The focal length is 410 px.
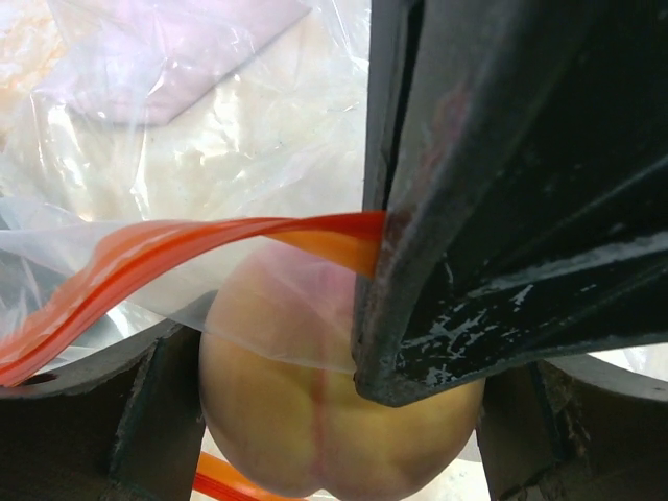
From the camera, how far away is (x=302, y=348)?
88 millimetres

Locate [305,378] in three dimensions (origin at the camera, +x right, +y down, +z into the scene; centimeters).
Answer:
(-0.7, 2.7, 8.7)

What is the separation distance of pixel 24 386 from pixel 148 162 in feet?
0.972

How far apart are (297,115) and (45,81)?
0.687ft

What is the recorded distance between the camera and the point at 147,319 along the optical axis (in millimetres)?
285

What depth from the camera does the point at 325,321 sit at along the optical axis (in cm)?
8.8

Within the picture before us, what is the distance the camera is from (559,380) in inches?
3.06

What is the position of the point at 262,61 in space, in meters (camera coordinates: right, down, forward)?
(-0.067, -0.167, 0.355)

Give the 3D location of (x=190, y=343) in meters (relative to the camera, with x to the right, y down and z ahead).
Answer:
(-0.041, 0.026, 0.112)

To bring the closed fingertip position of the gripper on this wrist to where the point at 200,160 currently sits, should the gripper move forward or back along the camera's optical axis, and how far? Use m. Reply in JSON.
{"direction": "forward", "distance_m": 0.179}

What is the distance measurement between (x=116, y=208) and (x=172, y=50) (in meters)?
0.131

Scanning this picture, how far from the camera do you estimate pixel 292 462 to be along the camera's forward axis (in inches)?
3.52

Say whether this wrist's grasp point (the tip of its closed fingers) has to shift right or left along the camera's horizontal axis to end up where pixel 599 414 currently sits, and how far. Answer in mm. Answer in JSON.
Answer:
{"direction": "right", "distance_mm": 41}

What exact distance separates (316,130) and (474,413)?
276 millimetres

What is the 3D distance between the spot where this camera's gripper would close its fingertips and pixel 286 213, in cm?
17.3

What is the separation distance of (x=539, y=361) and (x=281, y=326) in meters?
0.056

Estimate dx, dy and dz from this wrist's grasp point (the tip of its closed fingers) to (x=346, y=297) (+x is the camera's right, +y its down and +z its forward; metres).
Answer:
(0.001, -0.009, -0.059)

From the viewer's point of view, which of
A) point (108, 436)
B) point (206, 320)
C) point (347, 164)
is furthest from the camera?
point (347, 164)

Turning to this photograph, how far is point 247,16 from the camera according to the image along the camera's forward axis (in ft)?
1.060

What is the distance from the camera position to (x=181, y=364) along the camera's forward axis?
4.21 inches

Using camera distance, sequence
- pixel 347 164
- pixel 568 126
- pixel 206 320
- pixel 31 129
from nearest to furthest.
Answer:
1. pixel 568 126
2. pixel 206 320
3. pixel 347 164
4. pixel 31 129

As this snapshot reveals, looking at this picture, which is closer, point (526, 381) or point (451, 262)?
point (451, 262)

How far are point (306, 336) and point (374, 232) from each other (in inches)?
1.60

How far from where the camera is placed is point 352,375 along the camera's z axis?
0.085 m

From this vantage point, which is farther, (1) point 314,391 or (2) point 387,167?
(1) point 314,391

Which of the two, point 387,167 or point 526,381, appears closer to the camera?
point 387,167

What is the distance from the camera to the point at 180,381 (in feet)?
0.348
